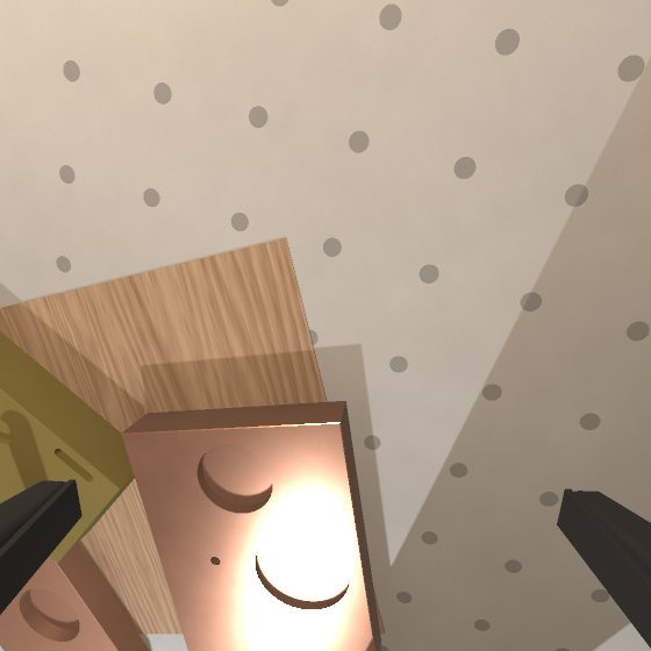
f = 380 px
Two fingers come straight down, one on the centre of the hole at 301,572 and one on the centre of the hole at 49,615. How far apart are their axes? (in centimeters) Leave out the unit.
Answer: 20.4
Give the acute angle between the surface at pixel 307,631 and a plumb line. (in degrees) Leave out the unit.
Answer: 90
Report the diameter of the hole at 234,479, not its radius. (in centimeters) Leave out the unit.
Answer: 4.3
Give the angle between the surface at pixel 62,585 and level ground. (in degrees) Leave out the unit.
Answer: 1
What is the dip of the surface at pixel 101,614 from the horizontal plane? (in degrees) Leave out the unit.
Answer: 89
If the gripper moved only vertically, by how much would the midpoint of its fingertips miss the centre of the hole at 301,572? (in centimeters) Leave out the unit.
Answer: 13.2
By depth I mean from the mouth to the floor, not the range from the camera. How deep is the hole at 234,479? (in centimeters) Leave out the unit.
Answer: 0.6
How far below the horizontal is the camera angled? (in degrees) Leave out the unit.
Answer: 72
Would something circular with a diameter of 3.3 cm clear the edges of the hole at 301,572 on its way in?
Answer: Yep.
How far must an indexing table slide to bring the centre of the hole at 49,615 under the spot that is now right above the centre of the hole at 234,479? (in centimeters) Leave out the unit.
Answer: 20.4
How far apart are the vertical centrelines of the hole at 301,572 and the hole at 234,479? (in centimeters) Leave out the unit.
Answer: 6.6
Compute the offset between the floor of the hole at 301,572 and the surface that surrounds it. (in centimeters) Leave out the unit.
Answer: 0.3
